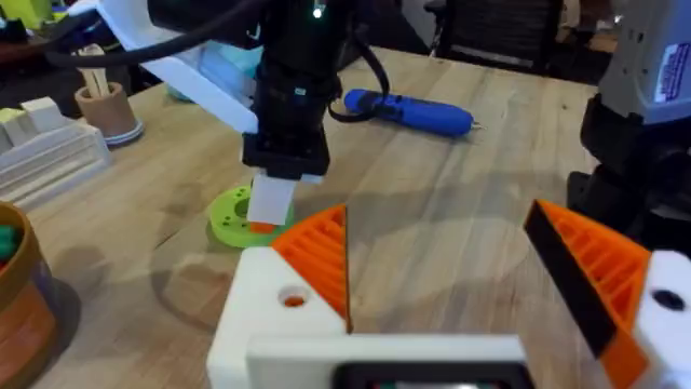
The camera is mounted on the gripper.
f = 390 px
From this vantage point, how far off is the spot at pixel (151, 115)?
Around 62.2 cm.
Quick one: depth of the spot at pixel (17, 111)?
44.3 cm.
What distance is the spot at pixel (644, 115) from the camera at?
It's roughly 31.7 cm from the lens.
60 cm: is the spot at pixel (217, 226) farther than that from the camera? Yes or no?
no
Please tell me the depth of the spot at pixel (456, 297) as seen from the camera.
Around 35.9 cm.
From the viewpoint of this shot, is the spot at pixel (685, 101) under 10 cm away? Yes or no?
no
